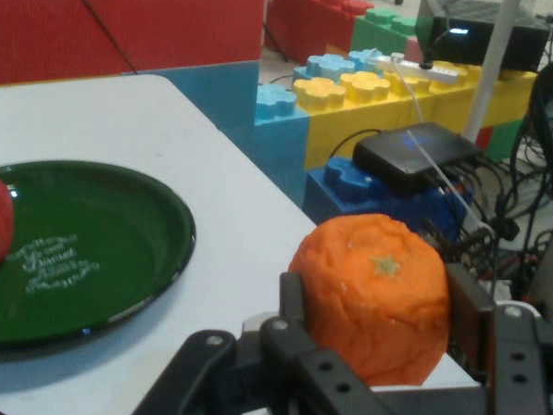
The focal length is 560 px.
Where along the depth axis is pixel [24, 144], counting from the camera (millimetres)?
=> Approximately 583 mm
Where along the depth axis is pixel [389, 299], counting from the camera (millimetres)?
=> Approximately 162 mm
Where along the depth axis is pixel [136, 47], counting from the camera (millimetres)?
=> Approximately 1018 mm
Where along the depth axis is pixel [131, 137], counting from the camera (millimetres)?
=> Approximately 624 mm
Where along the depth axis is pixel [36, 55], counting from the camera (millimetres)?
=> Approximately 937 mm
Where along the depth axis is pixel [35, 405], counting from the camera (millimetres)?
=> Approximately 328 mm
